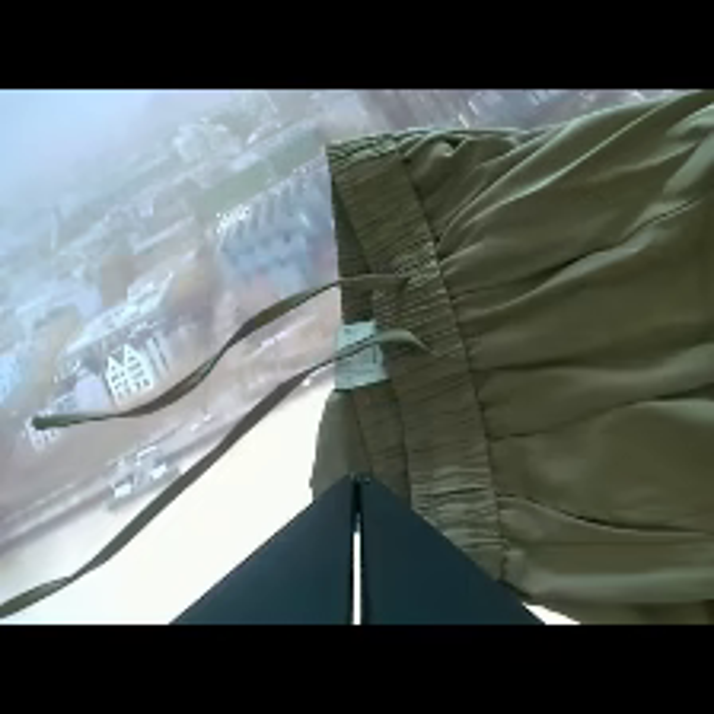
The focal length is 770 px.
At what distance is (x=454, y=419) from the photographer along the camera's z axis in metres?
0.473

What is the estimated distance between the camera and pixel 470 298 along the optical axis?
0.501m

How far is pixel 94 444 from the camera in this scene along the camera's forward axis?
0.556 metres

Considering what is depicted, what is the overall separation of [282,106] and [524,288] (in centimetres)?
25.4

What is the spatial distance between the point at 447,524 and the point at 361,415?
0.099 m

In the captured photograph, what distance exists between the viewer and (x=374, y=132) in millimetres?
579

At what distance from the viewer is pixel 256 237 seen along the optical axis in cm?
57.8

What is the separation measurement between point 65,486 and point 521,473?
0.320 m

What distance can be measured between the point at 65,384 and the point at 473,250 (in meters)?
0.316

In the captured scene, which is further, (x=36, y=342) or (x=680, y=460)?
(x=36, y=342)

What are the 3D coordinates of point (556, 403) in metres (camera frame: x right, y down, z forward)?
(0.132, 0.020, 0.454)

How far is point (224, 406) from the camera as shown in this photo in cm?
54.1

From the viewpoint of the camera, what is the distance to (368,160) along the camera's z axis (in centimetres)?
56.0

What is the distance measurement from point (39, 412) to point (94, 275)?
0.115 m

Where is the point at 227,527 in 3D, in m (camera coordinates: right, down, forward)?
(-0.071, 0.106, 0.515)

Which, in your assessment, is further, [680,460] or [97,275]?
[97,275]

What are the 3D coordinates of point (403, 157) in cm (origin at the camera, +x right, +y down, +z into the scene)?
(5.1, -15.4, 55.3)

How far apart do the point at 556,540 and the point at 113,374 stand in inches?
13.17

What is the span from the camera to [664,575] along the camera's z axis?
40.5 centimetres

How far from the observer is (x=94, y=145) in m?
0.647
